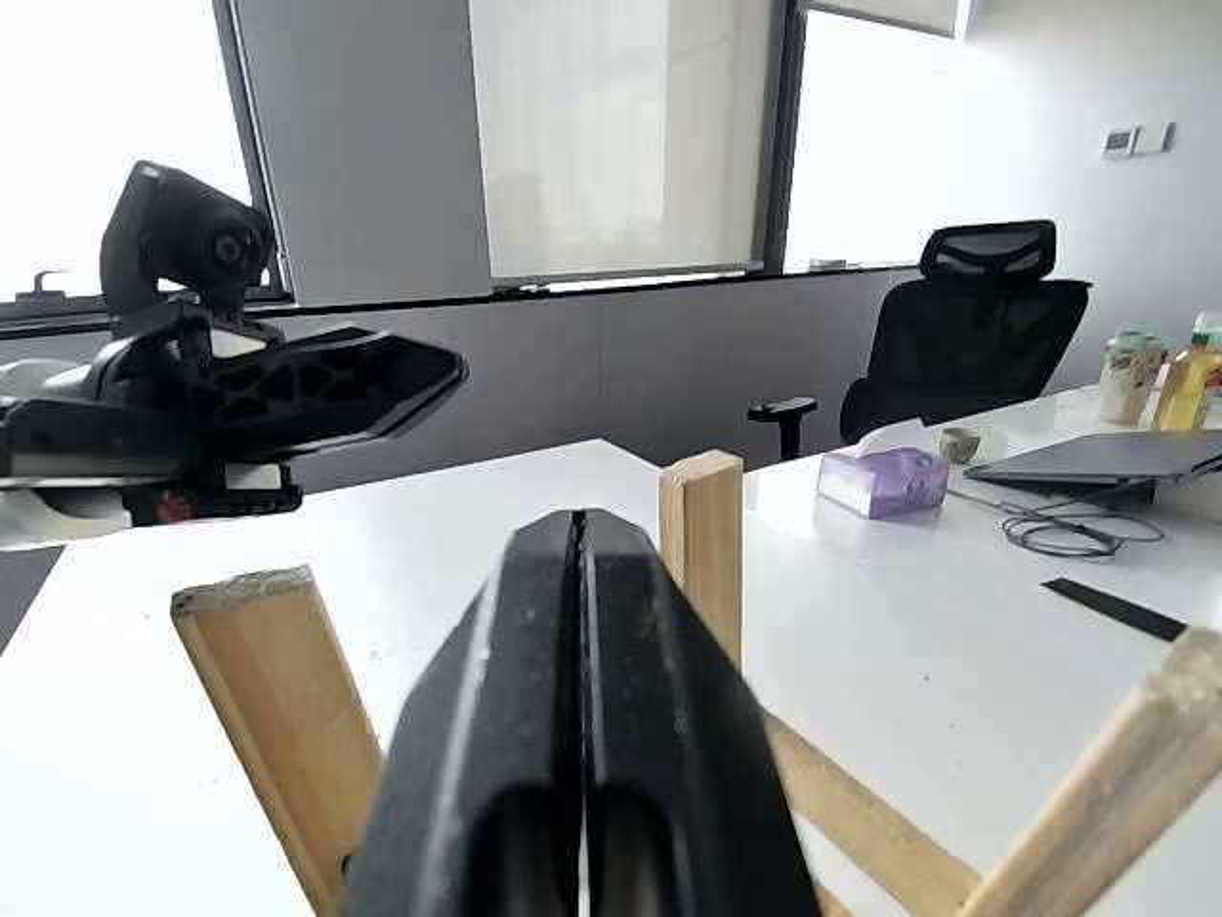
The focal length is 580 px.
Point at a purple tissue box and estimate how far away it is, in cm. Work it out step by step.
Pixel: (881, 486)
Edges: (881, 453), (886, 516)
Span in pixels = sqrt((886 - 881)^2 + (516 - 453)^2) = 63 px
True span: about 7.8 cm
Depth = focal length * true span / span in pixels = 580 * 7.8 / 63 = 71.8 cm
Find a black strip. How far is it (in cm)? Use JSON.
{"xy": [1110, 606], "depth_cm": 52.4}
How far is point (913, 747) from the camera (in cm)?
38.9
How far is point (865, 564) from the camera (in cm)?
61.1
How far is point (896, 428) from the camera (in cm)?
73.7
